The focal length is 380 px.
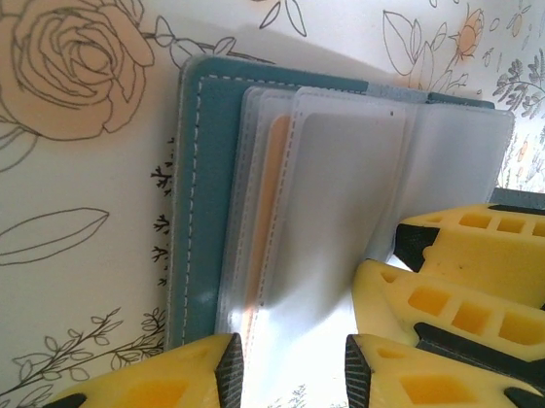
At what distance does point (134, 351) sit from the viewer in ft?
0.296

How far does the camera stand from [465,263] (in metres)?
0.135

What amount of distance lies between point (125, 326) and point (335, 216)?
6.2cm

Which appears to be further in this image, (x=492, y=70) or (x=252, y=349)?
(x=492, y=70)

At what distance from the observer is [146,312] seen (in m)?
0.089

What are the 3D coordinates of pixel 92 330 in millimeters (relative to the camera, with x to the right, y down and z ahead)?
(-38, 27, 81)

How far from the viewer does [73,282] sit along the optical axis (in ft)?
0.246

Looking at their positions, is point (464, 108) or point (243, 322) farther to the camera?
point (464, 108)

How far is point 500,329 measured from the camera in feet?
0.308

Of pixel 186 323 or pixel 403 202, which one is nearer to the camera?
pixel 186 323

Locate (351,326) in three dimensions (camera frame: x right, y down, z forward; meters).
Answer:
(0.032, 0.050, 0.152)

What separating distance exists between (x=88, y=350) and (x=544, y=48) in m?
0.256

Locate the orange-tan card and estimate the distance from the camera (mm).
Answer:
[269, 192], 87 mm

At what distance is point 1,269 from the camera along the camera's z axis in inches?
2.60

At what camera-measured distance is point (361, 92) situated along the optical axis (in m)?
0.109

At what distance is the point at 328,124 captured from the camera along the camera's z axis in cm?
9.2

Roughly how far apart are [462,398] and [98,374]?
2.98 inches

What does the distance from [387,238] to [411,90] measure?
0.053 metres
